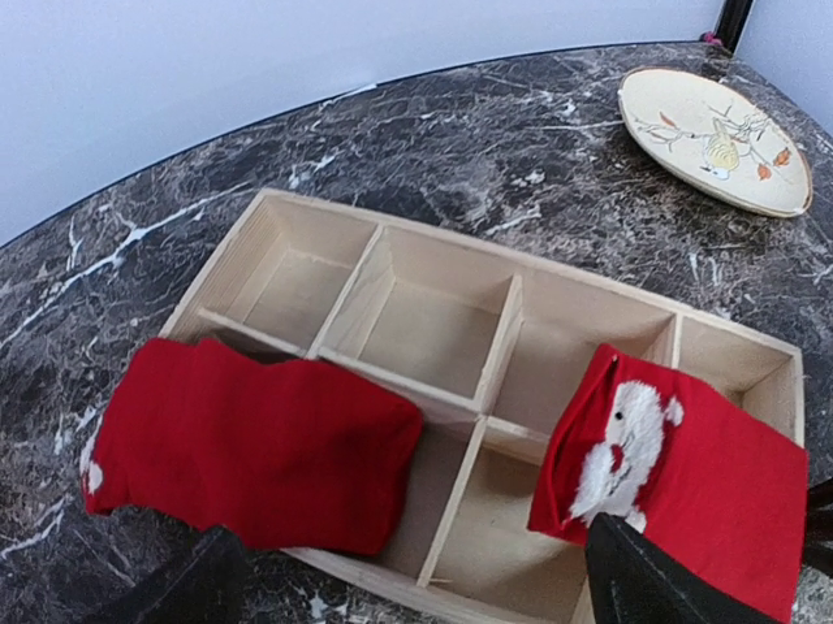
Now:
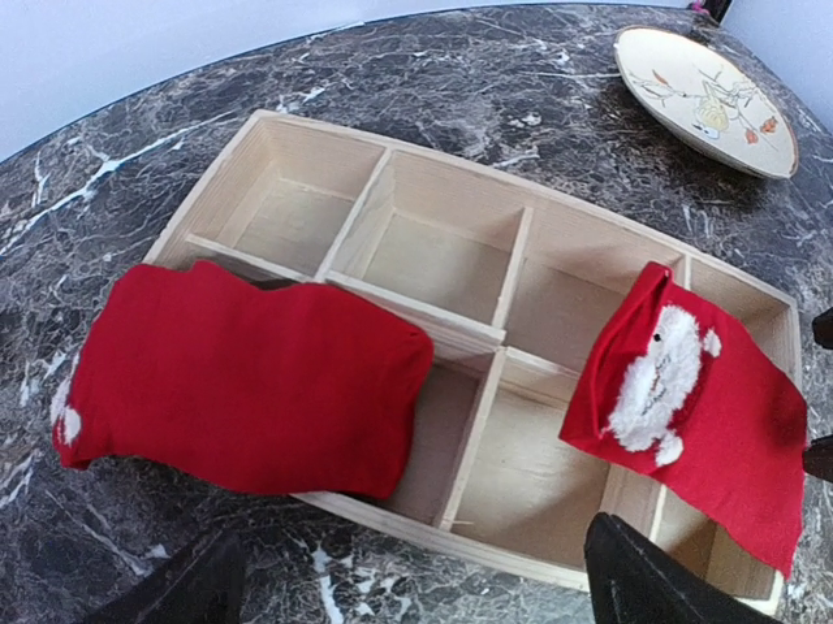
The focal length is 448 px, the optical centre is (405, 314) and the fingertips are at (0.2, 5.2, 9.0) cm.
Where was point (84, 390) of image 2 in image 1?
[105, 448]
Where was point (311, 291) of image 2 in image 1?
[303, 368]
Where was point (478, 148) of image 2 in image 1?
[480, 212]
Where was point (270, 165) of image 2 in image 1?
[278, 239]
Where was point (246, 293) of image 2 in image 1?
[246, 369]
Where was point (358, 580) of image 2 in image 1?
out of view
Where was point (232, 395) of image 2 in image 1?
[229, 461]
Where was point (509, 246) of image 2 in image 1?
[499, 312]
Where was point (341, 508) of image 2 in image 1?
[327, 565]
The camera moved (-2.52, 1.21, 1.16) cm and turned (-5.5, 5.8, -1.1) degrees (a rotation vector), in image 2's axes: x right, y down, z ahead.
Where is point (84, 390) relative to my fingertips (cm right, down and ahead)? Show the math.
Same point in image 1: (105, 448)
Lens distortion: too large to triangulate
Depth ≈ 13.9 cm
Right of the camera ≈ -12.3 cm
Down from the camera ≈ 2.9 cm
From the fingertips = (right, down, depth) - fingertips = (-12.3, 2.9, 13.9) - (0.2, 5.2, 9.0) = (-12.5, -2.3, 4.9) cm
Between the fingers? no
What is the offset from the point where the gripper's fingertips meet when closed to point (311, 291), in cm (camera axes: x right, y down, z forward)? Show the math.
Same point in image 1: (303, 368)
Lens distortion: small
Without the rotation = (303, 368) rotated by (5.5, -5.8, 1.1) degrees = (254, 323)
Disparity in x = 254 - 311 = -57 px
Pixels from centre = 254 - 405 = -151 px
Depth = (focal length · move right - pixels from centre · move ahead) / disparity = (448 · (-2.52) - (-151) · 1.16) / (-57) = (-1128.96 - (-175.16)) / (-57) = -953.8 / (-57) = 16.7 cm
Right of the camera = (x - centre x) · depth / focal length = (311 - 405) · 16.7 / 448 = -3.5 cm
Down from the camera = (y - centre y) · depth / focal length = (291 - 314) · 16.7 / 448 = -0.9 cm
From the fingertips = (right, down, depth) - fingertips = (-3.5, -0.9, 16.7) - (0.2, 5.2, 9.0) = (-3.7, -6.1, 7.7) cm
Between the fingers? no
